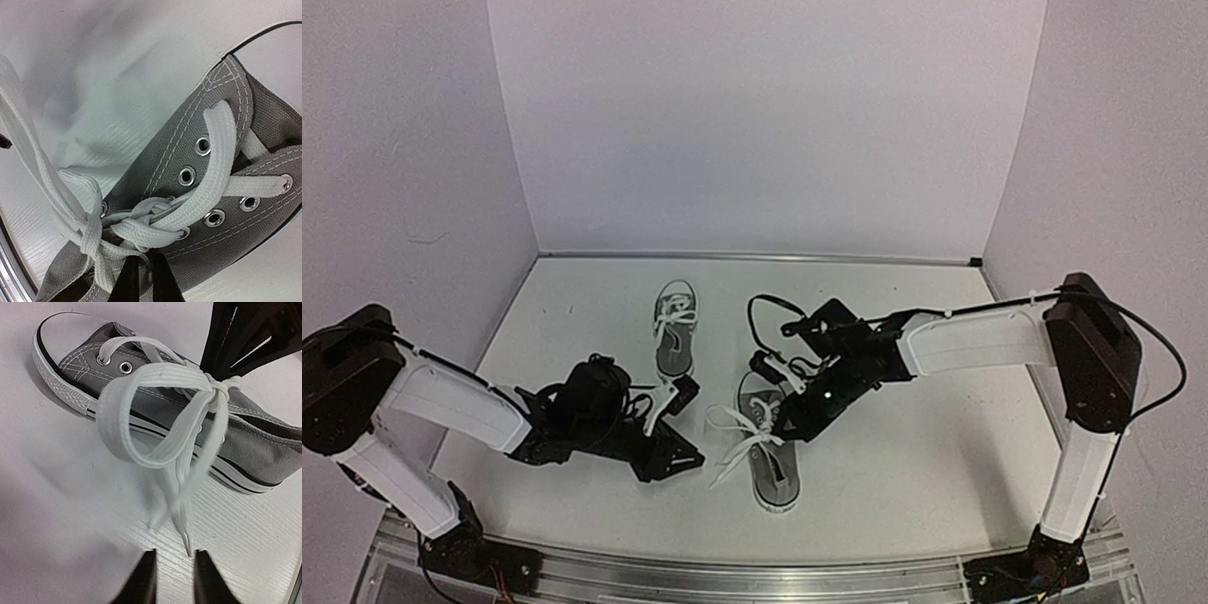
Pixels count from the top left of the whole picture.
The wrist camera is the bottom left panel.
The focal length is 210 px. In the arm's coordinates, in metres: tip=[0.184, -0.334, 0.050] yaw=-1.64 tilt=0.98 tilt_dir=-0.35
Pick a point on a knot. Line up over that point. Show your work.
Knot: at (217, 388)
Spot straight below the gripper: (151, 555)
Error right in the picture ≈ 0.015 m
Error up in the picture ≈ 0.090 m
Picture right, in the arm's axes = (cos(yaw), sin(yaw)) = (cos(-1.64), sin(-1.64)) = (-0.069, -0.998)
Picture up, in the arm's axes = (-sin(yaw), cos(yaw)) = (0.998, -0.069)
Move = error right * picture right + error up * picture up = 0.015 * (-0.069, -0.998) + 0.090 * (0.998, -0.069) = (0.089, -0.021) m
New position = tip + move = (0.184, -0.334) + (0.089, -0.021) = (0.273, -0.355) m
Length of the move = sqrt(0.089^2 + (-0.021)^2) = 0.091 m
Lined up already (within 0.02 m)? 0.091 >= 0.02, so no
